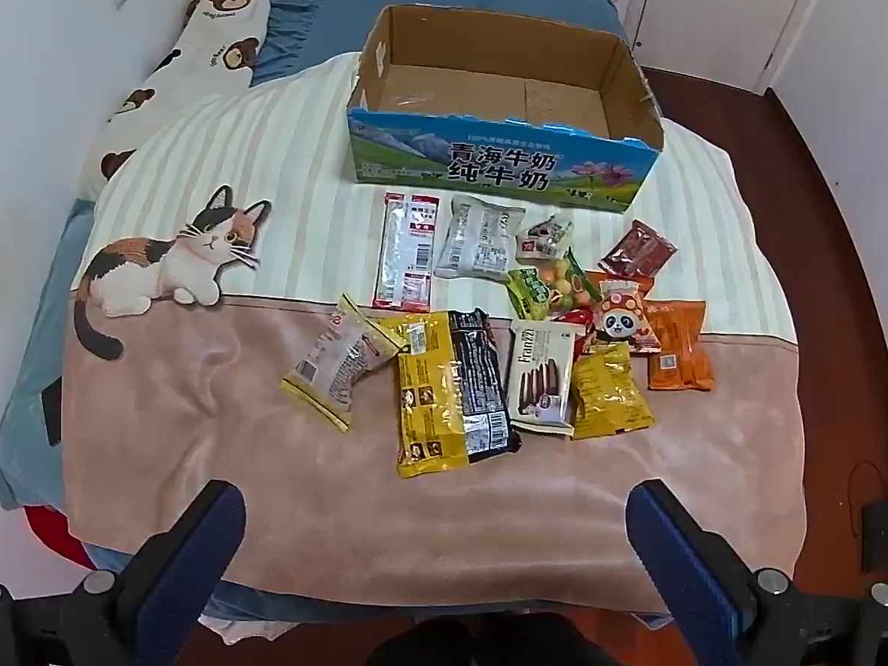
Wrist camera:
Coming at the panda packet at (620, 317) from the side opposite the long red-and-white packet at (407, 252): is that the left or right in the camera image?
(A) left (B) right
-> (B) right
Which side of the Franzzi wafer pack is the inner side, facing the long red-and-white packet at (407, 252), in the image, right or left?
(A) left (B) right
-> (A) left
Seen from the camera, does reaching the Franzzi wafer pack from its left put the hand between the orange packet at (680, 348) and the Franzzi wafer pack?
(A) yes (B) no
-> (B) no
